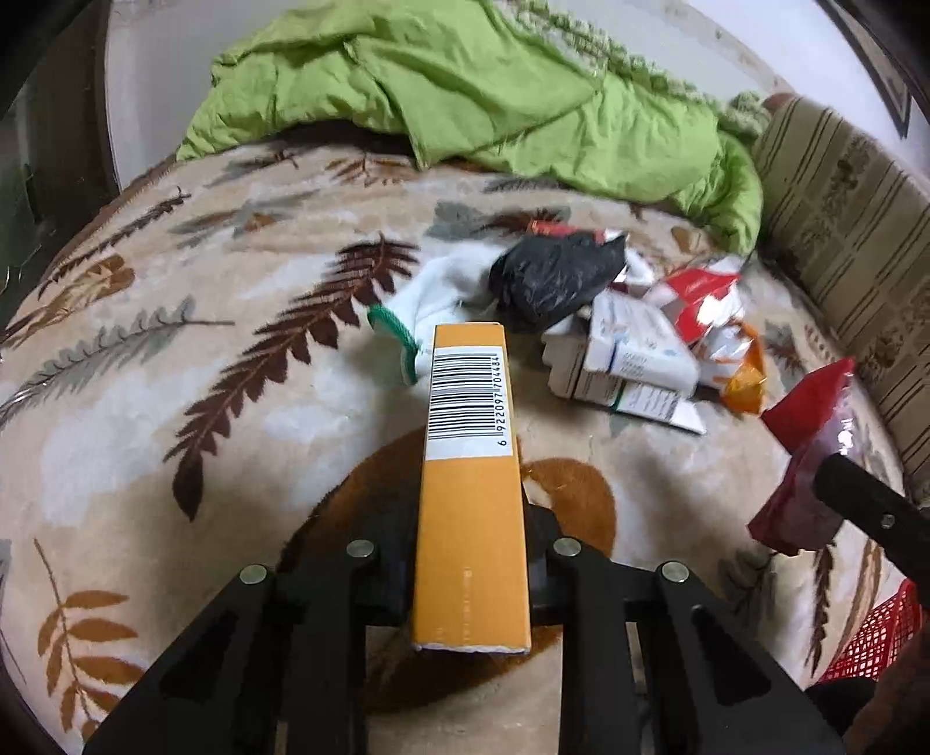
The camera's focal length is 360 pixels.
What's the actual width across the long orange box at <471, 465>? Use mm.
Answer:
About 25 mm
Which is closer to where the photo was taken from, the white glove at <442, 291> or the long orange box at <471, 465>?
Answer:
The long orange box
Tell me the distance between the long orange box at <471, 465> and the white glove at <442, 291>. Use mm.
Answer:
About 102 mm
